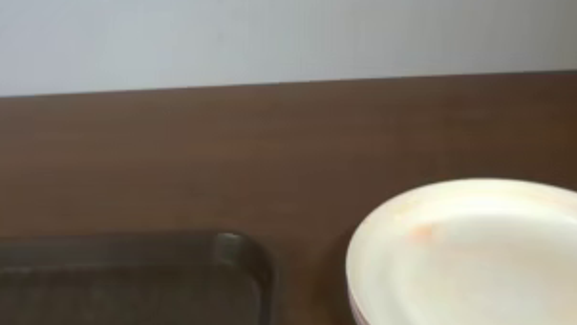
Query: Report the depth value at the surface at (x=316, y=88). Use inches. A rough figure will do.
Result: 24
Query: I want to know how far the surface at (x=362, y=180) is from the camera. Use inches. A rough figure will do.
Result: 18
Query: So how far away from us is the surface at (x=400, y=121) in this picture? Use inches. A rough figure will do.
Result: 21
Query: From where this photo was taken, how far away is the surface at (x=104, y=178)? Use inches. A rough figure will do.
Result: 19
